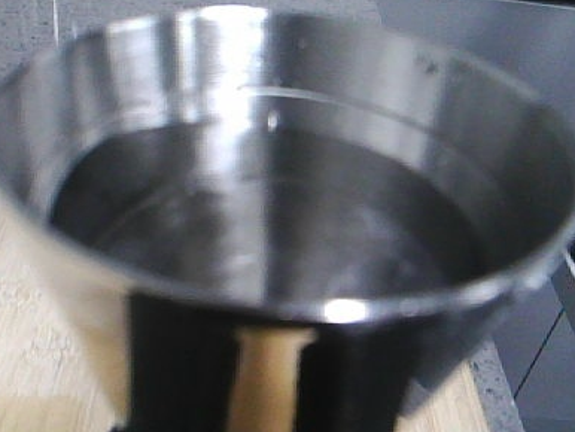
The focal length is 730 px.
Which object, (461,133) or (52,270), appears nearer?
(52,270)

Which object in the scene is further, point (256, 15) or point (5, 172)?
point (256, 15)

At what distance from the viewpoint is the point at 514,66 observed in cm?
78.8

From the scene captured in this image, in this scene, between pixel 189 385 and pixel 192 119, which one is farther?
pixel 192 119

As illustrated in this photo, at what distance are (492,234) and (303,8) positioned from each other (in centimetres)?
42.3

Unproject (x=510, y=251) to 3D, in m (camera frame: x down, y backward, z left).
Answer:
(0.005, -0.098, -0.029)

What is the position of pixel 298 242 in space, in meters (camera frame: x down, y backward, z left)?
(0.004, -0.118, -0.002)

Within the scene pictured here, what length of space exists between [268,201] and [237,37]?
2.6cm

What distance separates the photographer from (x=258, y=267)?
0.392 ft

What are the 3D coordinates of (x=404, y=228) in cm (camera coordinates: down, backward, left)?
(0.2, -11.4, -1.8)

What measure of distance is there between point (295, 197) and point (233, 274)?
0.02 m

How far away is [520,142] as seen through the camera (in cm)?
9.7

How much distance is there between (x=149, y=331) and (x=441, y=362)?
0.03 m

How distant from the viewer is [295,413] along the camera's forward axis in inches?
2.51

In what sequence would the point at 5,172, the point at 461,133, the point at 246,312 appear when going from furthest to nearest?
1. the point at 461,133
2. the point at 5,172
3. the point at 246,312

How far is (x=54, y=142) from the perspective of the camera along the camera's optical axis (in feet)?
0.31

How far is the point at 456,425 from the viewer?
0.22m

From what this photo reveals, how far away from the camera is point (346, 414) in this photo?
6.5 cm

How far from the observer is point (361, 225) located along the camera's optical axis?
116 millimetres

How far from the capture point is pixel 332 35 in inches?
4.32

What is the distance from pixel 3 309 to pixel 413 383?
18.9 centimetres

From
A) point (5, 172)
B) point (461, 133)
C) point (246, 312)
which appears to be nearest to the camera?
point (246, 312)

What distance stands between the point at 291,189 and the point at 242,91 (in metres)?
0.02
